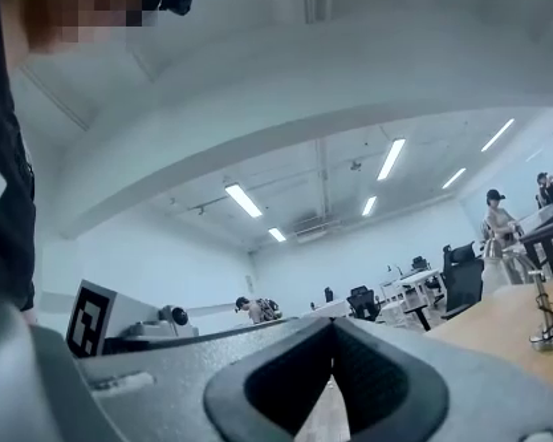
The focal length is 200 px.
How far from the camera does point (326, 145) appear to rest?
324.5 centimetres

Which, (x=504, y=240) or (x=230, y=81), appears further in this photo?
(x=504, y=240)

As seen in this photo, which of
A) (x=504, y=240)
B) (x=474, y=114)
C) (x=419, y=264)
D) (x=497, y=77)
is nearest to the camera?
(x=497, y=77)

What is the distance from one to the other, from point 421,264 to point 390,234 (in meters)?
1.265

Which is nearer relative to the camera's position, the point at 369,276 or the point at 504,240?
the point at 504,240

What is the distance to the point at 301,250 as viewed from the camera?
569.6 cm

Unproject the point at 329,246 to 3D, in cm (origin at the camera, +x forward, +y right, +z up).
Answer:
(548.0, 146.8, -72.3)

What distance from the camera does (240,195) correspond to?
3036 mm

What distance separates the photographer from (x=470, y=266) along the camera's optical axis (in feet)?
3.641

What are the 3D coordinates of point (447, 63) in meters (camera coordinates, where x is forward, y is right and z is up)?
(0.976, 1.303, 1.348)

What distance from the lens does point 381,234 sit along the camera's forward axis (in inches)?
201.48

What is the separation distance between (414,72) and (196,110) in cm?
156.8

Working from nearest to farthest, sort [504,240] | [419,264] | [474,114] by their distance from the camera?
[504,240] → [474,114] → [419,264]

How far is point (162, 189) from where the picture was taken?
144.8 cm

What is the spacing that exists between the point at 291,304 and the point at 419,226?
14.401ft

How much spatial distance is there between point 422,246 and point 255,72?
18.858 ft

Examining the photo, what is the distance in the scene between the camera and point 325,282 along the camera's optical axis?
5.328 metres

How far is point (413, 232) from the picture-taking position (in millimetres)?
4816

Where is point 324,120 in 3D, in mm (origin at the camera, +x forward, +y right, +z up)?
(1128, 268, 624)

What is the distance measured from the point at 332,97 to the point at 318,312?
397.2cm

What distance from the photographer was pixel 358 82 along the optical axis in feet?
3.524

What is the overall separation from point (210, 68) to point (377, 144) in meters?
3.329

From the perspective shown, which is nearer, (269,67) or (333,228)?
(269,67)
